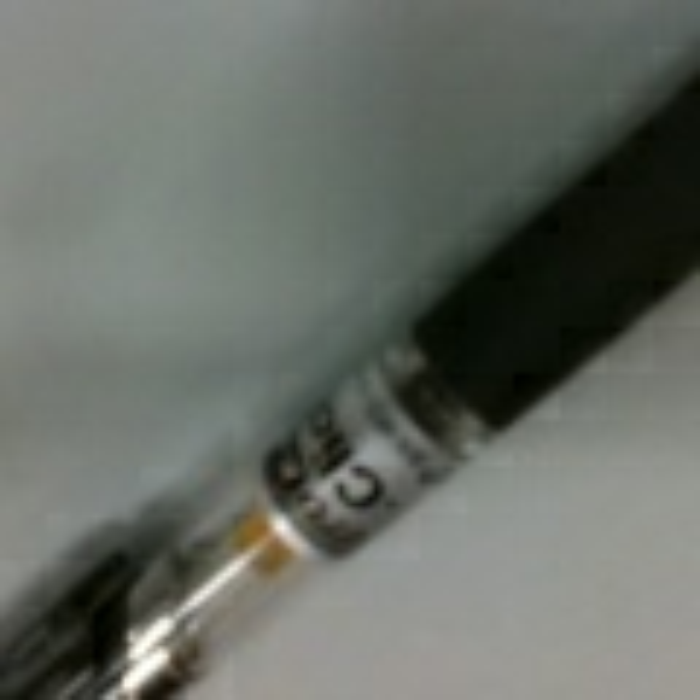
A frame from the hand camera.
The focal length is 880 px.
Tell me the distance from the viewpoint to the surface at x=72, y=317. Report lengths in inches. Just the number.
3.1
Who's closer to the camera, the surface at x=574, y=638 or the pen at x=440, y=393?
pen at x=440, y=393
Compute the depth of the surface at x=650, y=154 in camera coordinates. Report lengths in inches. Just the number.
2.5
